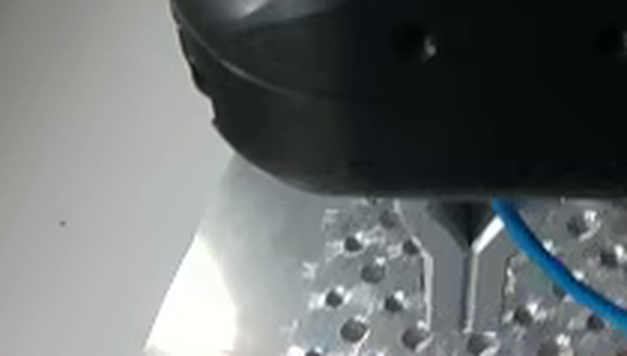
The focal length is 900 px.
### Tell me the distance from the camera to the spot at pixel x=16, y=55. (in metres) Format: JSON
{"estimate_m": 1.79}

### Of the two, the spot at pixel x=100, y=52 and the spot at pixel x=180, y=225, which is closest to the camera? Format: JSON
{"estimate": "spot at pixel x=180, y=225"}

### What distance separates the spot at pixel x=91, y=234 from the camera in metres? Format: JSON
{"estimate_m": 1.42}

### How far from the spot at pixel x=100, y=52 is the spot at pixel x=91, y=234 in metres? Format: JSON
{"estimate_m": 0.41}

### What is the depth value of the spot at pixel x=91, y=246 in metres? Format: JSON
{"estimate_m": 1.40}

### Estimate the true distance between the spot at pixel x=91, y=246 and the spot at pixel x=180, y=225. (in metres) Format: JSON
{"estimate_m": 0.15}

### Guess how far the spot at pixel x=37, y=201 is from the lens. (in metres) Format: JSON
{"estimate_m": 1.51}

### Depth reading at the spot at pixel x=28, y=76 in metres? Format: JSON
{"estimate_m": 1.74}

